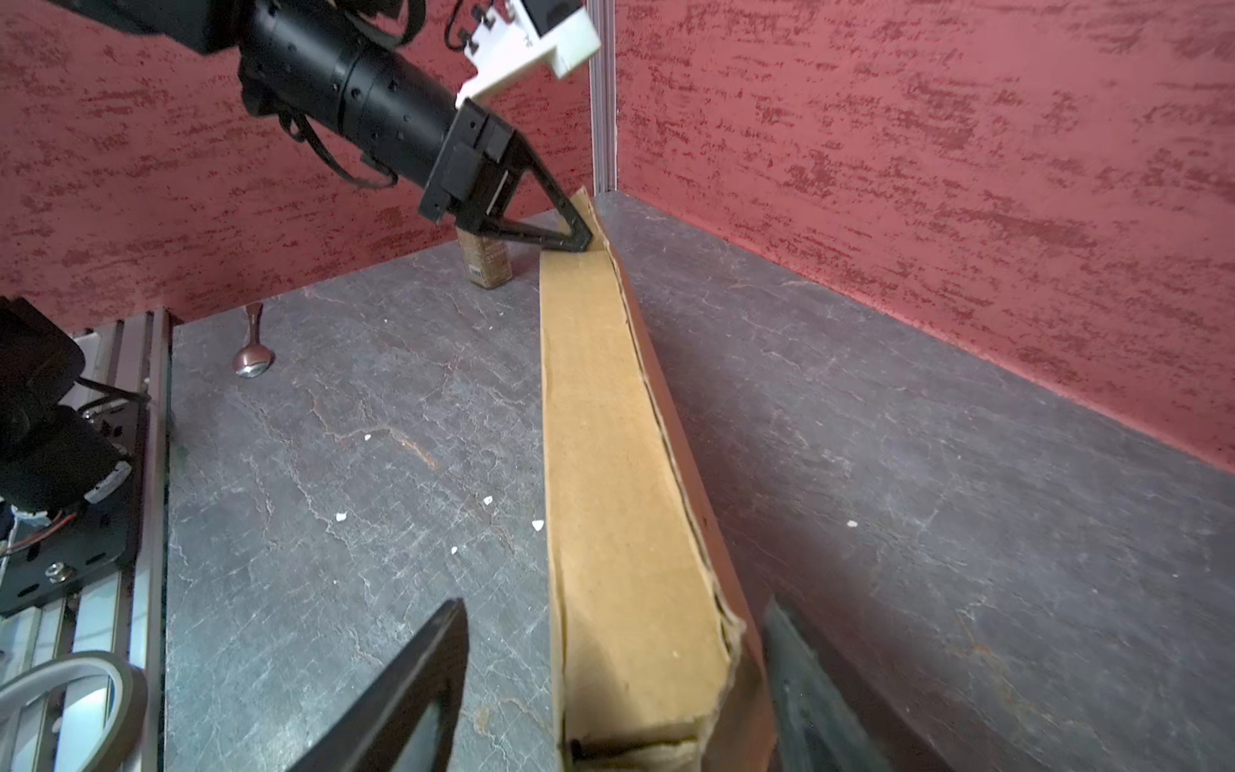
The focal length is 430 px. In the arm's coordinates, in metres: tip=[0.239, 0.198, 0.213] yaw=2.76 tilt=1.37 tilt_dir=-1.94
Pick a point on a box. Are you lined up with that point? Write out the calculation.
Box: pixel (658, 663)
Spot straight below the gripper: (607, 662)
Offset right in the picture ≈ 0.012 m
Offset up in the picture ≈ -0.001 m
Picture right, in the arm's axes = (cos(yaw), sin(yaw)) = (cos(2.76), sin(2.76)) = (-0.928, 0.372)
Picture up, in the arm's axes = (-sin(yaw), cos(yaw)) = (-0.372, -0.928)
Move = offset right · picture right + offset up · picture up = 0.012 · (-0.928, 0.372) + (-0.001) · (-0.372, -0.928) = (-0.011, 0.005) m
Goal = tip + move = (0.239, 0.198) + (-0.011, 0.005) = (0.228, 0.203) m
Length of the move = √((-0.011)² + 0.005²) = 0.012 m
Lined up (within 0.02 m)? 0.012 < 0.02, so yes
